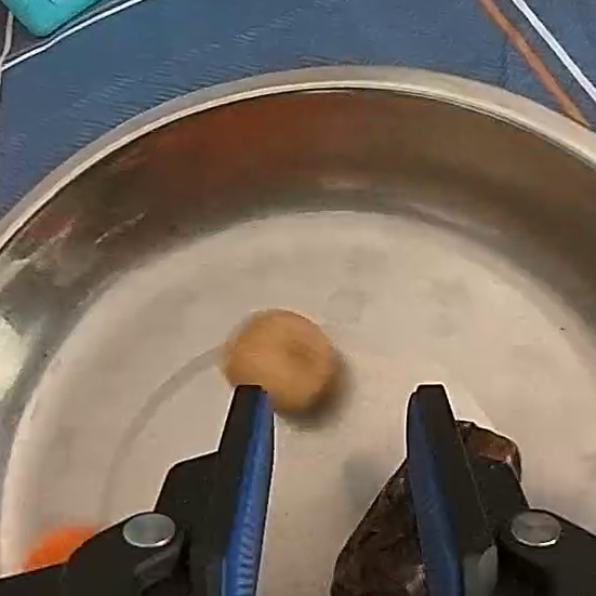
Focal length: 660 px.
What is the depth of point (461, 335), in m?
0.161
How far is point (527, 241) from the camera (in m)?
0.157
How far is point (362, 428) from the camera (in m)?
0.159
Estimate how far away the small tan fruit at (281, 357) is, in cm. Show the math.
Real size ≈ 3.0 cm
Edges: (234, 331), (338, 389)
Apparent size = √((338 - 234)² + (389 - 331)²) = 119 px
Distance from the camera = focal length × real size / apparent size = 660 × 3.0 / 119 = 16.6 cm
